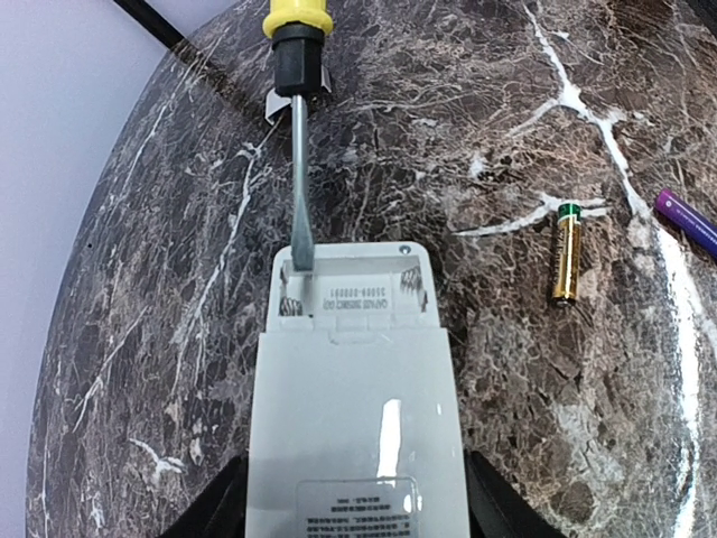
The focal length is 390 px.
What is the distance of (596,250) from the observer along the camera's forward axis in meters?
0.136

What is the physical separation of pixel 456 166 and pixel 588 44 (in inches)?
4.72

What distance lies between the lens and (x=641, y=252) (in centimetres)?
12.6

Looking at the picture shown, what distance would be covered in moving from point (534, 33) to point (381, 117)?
11.7 centimetres

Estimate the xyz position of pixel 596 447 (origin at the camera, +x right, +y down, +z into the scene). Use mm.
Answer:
(91, 65, 110)

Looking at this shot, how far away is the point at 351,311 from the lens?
0.373ft

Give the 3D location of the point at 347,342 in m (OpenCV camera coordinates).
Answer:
(0.000, 0.020, 0.105)

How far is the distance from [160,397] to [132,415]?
4.1 cm

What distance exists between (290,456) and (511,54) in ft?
0.774

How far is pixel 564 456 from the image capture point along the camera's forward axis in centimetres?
11.6

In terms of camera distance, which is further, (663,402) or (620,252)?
(620,252)

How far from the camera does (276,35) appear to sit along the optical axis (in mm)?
89

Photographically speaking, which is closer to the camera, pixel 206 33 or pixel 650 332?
pixel 650 332

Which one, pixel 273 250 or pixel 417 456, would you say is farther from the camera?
pixel 273 250

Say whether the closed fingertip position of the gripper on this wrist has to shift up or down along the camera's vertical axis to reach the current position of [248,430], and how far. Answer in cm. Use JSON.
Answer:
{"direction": "down", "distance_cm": 3.2}

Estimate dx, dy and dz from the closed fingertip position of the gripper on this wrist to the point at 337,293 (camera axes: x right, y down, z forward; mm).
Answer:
(-6, -47, 27)

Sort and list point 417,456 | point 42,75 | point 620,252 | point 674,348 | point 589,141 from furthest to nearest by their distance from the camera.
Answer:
point 42,75, point 589,141, point 620,252, point 674,348, point 417,456

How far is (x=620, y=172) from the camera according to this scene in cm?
14.0

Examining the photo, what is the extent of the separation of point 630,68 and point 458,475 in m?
0.216

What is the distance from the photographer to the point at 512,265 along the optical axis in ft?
0.504

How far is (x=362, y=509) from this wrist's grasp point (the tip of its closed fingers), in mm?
15

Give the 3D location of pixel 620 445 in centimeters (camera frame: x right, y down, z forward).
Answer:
(9.9, 6.4, 10.6)

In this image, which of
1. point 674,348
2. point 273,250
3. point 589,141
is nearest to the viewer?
point 674,348

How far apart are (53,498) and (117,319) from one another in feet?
0.769

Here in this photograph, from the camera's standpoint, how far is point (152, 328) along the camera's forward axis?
0.267 meters

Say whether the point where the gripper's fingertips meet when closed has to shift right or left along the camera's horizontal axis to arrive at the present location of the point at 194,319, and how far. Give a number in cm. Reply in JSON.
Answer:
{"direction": "left", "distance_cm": 10.7}

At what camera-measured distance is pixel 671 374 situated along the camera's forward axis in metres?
0.104
